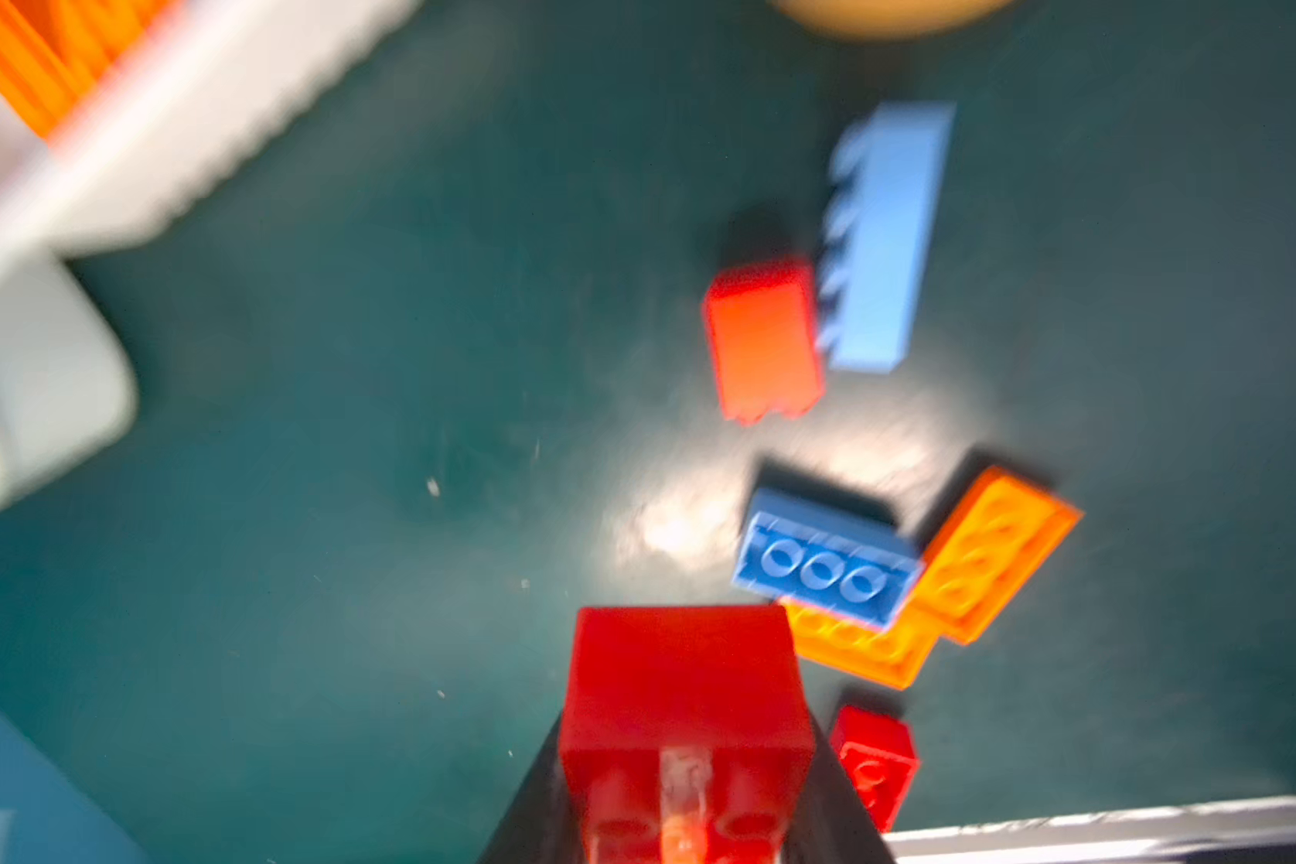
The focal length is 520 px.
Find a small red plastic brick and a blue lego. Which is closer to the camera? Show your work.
Small red plastic brick: pixel (870, 739), depth ≈ 23.8 cm
Blue lego: pixel (818, 555), depth ≈ 20.1 cm
Depths: 20.1 < 23.8
Closer to the camera: blue lego
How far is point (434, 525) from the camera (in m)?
0.259
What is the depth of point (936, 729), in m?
0.249
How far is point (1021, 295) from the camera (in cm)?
17.7
